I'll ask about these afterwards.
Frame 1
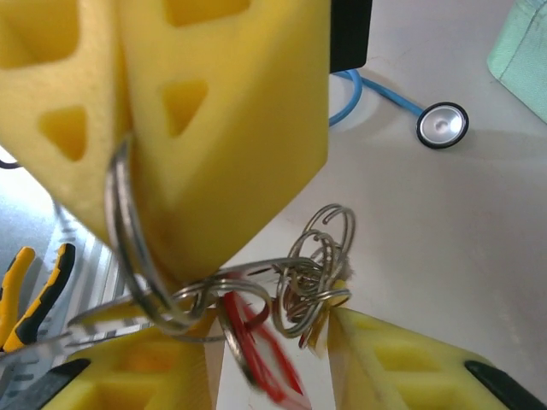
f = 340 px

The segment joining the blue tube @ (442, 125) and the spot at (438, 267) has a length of one hundred forty-one millimetres.
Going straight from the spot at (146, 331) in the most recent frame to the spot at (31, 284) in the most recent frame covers three hundred one millimetres.
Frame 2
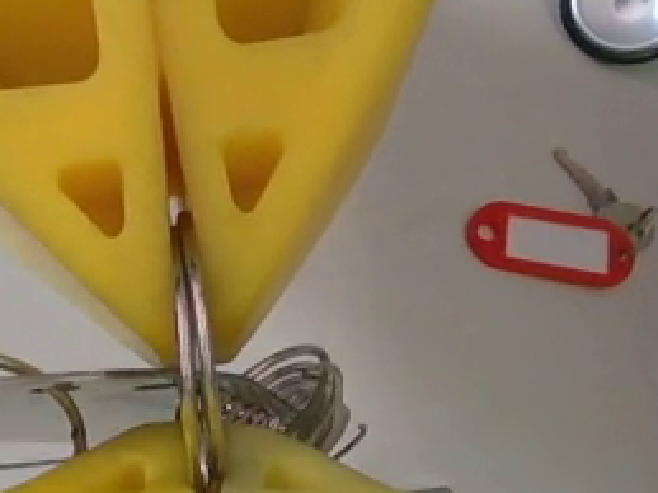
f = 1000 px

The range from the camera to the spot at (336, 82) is eighty-one millimetres.
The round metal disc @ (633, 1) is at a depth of three hundred forty-seven millimetres.
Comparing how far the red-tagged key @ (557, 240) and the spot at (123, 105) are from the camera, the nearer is the spot at (123, 105).
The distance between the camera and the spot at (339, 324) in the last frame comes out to two hundred ninety-four millimetres.
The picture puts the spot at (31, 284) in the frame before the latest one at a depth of three hundred four millimetres.
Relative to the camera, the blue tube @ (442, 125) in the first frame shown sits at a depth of three hundred twenty-one millimetres.
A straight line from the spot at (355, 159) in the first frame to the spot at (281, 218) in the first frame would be ninety-six millimetres long.
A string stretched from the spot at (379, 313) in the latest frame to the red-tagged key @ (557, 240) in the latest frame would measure sixty millimetres.
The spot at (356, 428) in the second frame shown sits two hundred eighty millimetres from the camera.
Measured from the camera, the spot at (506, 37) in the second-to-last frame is three hundred thirty-seven millimetres away.
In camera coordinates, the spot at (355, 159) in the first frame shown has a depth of three hundred thirty-three millimetres.
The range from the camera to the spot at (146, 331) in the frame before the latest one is seventy-six millimetres.
